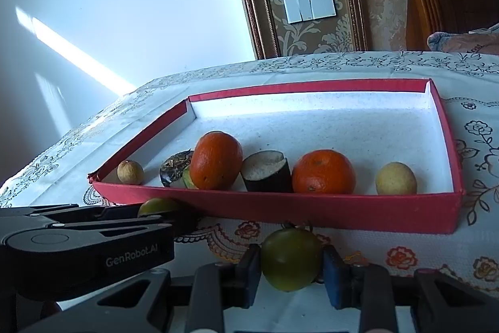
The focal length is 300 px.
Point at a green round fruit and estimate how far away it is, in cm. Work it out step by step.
Position in the image: (292, 252)
Endpoints: (291, 227), (291, 291)
Size in pixels = 291 - 227 = 64 px
Physical size: about 3.0 cm
Depth = focal length * physical size / size in pixels = 300 * 3.0 / 64 = 14.1 cm
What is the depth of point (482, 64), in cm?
42.8
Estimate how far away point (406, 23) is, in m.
1.064
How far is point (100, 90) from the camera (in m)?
0.845
